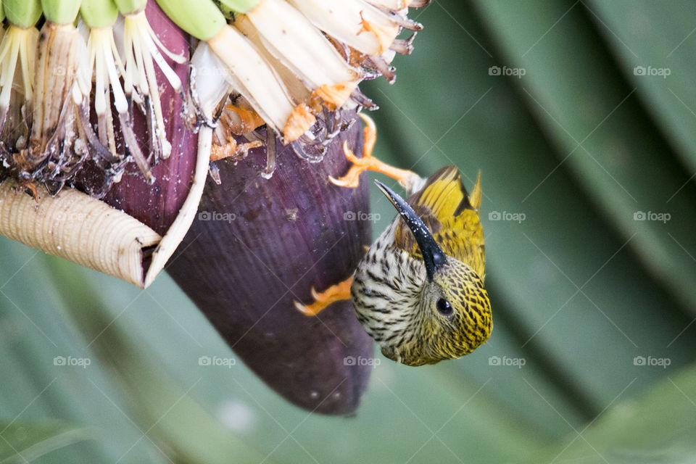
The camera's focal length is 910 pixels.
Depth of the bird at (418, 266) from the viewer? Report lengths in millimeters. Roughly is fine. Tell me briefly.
Somewhere near 348 millimetres.
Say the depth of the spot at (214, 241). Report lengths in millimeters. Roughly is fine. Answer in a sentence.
The spot at (214, 241) sits about 222 millimetres away.
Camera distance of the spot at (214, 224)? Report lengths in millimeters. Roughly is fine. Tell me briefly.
Close to 221 millimetres.
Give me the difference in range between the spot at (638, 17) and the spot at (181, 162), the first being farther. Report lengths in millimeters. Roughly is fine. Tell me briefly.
Around 70 millimetres deeper.
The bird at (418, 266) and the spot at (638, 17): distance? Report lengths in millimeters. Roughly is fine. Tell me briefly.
About 127 millimetres, straight-line.
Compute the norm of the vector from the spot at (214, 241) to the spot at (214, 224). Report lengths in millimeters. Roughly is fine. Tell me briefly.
About 4 millimetres, straight-line.
